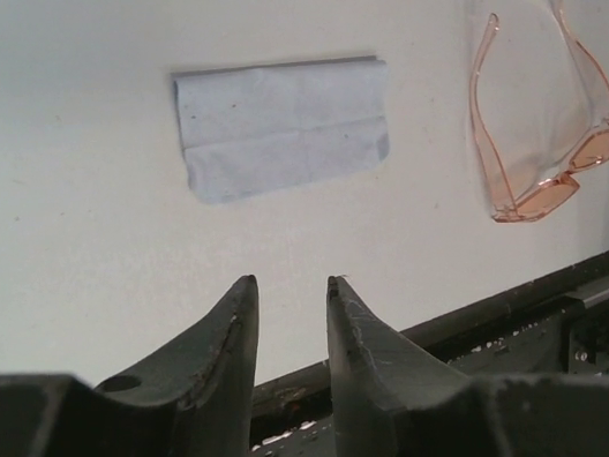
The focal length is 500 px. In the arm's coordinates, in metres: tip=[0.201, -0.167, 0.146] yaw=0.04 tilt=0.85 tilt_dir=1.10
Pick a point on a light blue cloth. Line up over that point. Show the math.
Light blue cloth: at (282, 125)
Where the gripper would land: (167, 224)
Gap right in the image ≈ 0.070 m
Gap up in the image ≈ 0.054 m
Image right, in the arm's axes = (cos(yaw), sin(yaw)) = (cos(0.04), sin(0.04)) = (0.999, 0.040)
Image up, in the arm's axes = (-sin(yaw), cos(yaw)) = (-0.040, 0.999)
Move = gap right × image right + gap up × image up = 0.070 × (0.999, 0.040) + 0.054 × (-0.040, 0.999) = (0.068, 0.057) m
New position = tip + move = (0.201, -0.167) + (0.068, 0.057) = (0.269, -0.110) m
Distance to move = √(0.068² + 0.057²) = 0.089 m
Lined up before moving (within 0.02 m)? 0.089 ≥ 0.02, so no
